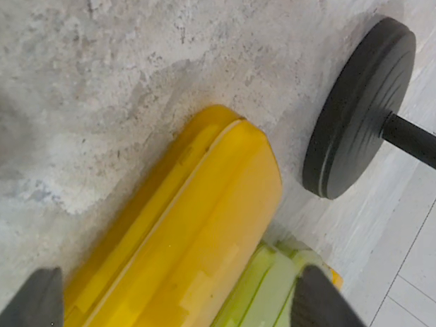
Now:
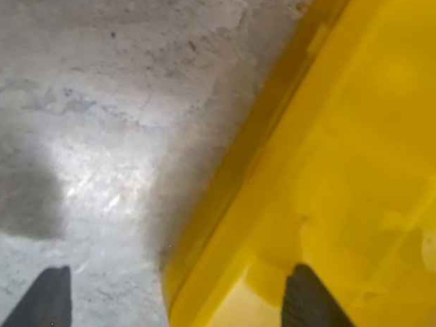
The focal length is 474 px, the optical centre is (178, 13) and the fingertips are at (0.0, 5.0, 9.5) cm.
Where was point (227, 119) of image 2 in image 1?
[112, 209]
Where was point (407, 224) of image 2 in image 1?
[202, 283]
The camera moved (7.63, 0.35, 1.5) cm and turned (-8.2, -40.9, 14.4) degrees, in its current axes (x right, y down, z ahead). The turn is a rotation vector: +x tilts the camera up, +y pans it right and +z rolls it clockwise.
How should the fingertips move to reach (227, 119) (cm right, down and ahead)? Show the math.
Match in image 1: (112, 209)
Lens distortion: small
With the camera's turn undone = (112, 209) rotated by (8.2, 40.9, -14.4) degrees = (532, 127)
Parallax in x = 532 - 227 = 305 px
Pixels from centre = 532 - 178 = 354 px
Depth = (focal length × move right - pixels from centre × move ahead) / parallax = (474 × 7.63 - 354 × 1.5) / 305 = (3616.62 - 531) / 305 = 3085.62 / 305 = 10.1 cm
Right of the camera ≈ 1.1 cm
Down from the camera ≈ 2.1 cm
Offset = (right, down, depth) - fingertips = (1.1, 2.1, 10.1) - (0.0, 5.0, 9.5) = (1.1, -2.9, 0.6) cm
If I closed now, would that point be between the fingertips? no
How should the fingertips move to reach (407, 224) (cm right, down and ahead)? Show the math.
Match in image 1: (202, 283)
Lens distortion: small
With the camera's turn undone = (202, 283) rotated by (8.2, 40.9, -14.4) degrees = (705, 220)
Parallax in x = 705 - 407 = 298 px
Pixels from centre = 705 - 178 = 527 px
Depth = (focal length × move right - pixels from centre × move ahead) / parallax = (474 × 7.63 - 527 × 1.5) / 298 = (3616.62 - 790.5) / 298 = 2826.12 / 298 = 9.5 cm
Right of the camera ≈ 4.6 cm
Down from the camera ≈ 4.0 cm
Offset = (right, down, depth) - fingertips = (4.6, 4.0, 9.5) - (0.0, 5.0, 9.5) = (4.6, -1.0, 0.0) cm
If I closed now, would that point be between the fingertips? maybe
